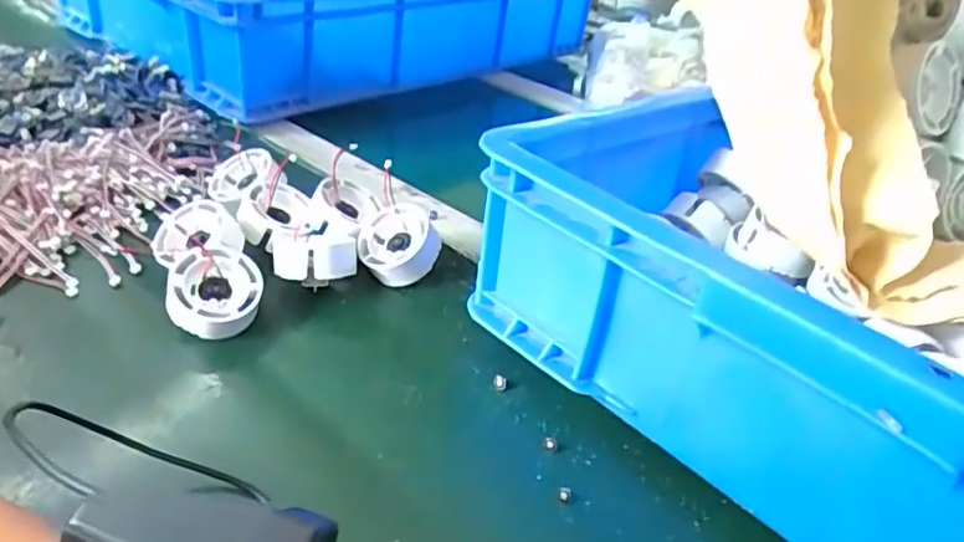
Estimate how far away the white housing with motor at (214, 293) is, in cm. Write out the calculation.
Edge pixels: (165, 293), (263, 293)
Physical size: about 6.1 cm
Size in pixels = 263 - 165 = 98 px
Focal length: about 690 px
Depth = focal length * physical size / size in pixels = 690 * 6.1 / 98 = 42.9 cm
